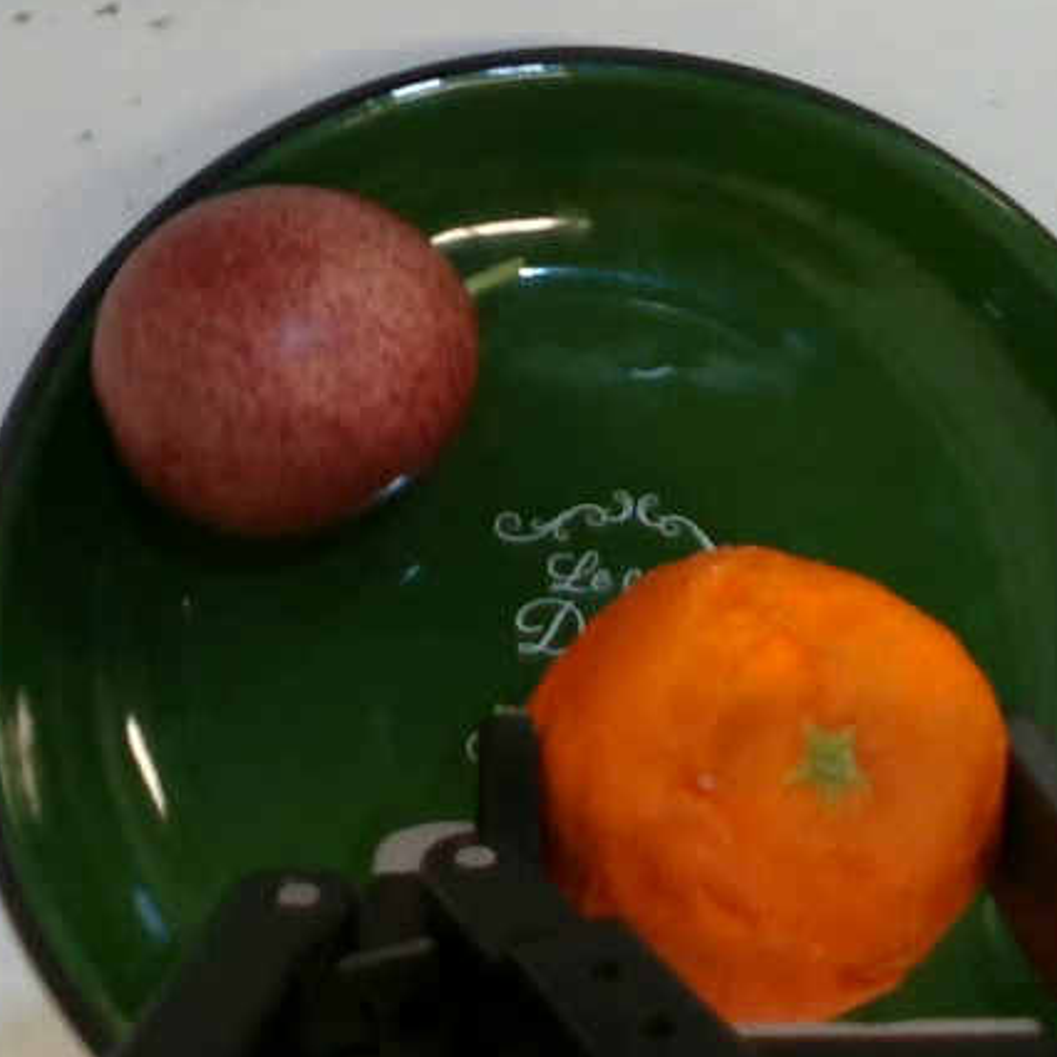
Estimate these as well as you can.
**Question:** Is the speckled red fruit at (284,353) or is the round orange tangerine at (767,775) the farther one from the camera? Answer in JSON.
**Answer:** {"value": "speckled red fruit"}

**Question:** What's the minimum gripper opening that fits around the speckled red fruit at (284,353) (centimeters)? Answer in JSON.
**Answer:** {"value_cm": 6.6}

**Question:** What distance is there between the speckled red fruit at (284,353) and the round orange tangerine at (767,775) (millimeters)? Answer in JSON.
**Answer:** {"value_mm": 118}

